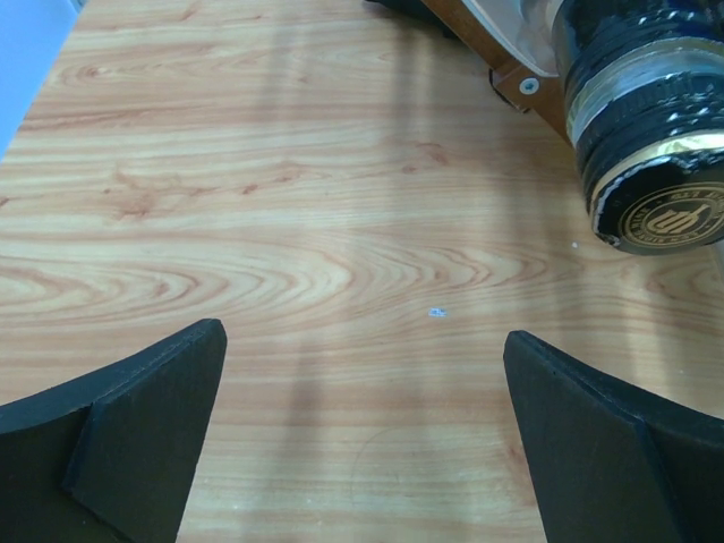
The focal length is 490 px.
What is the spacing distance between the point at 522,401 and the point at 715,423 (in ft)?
0.185

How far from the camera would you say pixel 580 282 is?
24.4cm

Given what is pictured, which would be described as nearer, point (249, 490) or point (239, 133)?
point (249, 490)

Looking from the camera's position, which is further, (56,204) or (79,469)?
(56,204)

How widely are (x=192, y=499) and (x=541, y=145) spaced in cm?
26.4

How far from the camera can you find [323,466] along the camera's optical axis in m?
0.211

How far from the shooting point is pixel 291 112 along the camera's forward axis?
1.067 feet

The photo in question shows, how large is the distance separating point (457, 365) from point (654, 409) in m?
0.144

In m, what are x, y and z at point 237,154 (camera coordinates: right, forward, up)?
(-0.079, 0.310, 0.074)

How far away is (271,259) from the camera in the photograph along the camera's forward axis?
268 millimetres

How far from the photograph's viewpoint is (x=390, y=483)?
20.5cm

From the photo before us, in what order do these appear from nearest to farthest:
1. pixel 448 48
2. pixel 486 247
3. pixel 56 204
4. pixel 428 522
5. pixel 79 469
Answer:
pixel 79 469 < pixel 428 522 < pixel 486 247 < pixel 56 204 < pixel 448 48

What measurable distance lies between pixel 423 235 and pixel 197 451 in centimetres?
17.2

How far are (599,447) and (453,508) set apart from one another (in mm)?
126

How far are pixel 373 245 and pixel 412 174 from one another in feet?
0.179

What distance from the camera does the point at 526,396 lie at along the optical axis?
0.131 m

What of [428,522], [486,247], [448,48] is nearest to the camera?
[428,522]

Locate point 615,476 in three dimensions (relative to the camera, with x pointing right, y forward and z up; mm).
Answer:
(44, 84, -36)

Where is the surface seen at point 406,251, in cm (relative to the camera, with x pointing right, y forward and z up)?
(2.4, 26.3, 1.1)

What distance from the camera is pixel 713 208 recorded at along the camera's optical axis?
84mm

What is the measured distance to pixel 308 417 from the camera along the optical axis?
8.77 inches

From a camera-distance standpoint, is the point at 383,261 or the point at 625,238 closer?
the point at 625,238

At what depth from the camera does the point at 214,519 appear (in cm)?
20.4
